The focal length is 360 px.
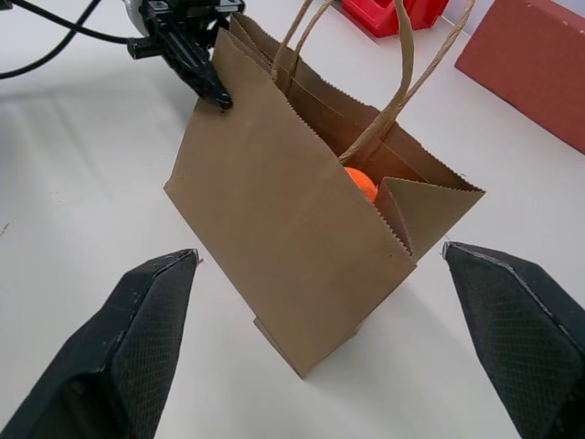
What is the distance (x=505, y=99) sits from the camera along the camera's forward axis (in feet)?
1.805

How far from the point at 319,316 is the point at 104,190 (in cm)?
18.9

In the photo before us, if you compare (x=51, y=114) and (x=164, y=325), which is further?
(x=51, y=114)

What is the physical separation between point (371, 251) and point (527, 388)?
0.104 m

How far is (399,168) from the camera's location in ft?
0.671

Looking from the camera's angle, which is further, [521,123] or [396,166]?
[521,123]

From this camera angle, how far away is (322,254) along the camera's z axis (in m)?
0.194

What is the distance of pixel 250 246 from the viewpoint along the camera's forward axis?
233 millimetres

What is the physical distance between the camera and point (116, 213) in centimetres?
26.6

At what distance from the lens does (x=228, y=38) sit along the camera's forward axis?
0.213 metres

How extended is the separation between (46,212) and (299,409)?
0.218 meters

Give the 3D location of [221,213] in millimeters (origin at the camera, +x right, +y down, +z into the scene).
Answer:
(-45, -4, 247)

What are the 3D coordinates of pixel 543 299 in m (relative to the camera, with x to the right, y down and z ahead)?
(0.046, 0.015, 0.065)

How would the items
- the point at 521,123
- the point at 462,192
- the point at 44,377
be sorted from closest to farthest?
the point at 44,377 → the point at 462,192 → the point at 521,123

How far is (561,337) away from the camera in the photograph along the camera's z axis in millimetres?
60

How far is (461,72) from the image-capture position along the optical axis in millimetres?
572

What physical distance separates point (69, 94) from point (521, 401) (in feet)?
1.233

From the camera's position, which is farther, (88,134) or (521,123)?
(521,123)

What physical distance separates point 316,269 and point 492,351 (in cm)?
12.3

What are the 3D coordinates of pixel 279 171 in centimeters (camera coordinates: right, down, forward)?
(-0.5, -2.7, 20.4)

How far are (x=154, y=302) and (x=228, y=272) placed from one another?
0.182 meters

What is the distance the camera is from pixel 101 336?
61mm

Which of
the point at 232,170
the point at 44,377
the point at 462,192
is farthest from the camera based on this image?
the point at 232,170
